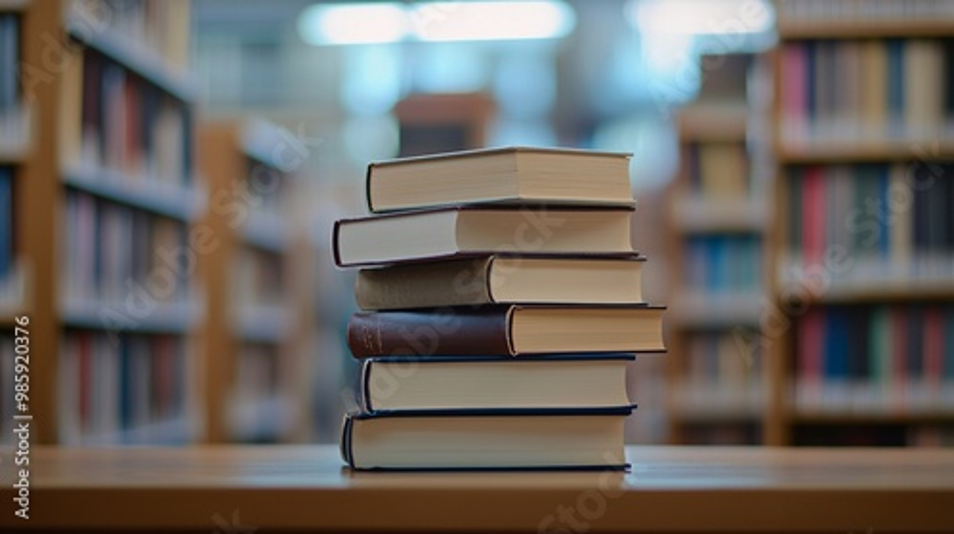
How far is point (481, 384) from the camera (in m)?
1.575
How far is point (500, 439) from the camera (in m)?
1.571
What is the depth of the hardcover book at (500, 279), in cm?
160.3
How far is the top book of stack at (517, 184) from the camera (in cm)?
160.5
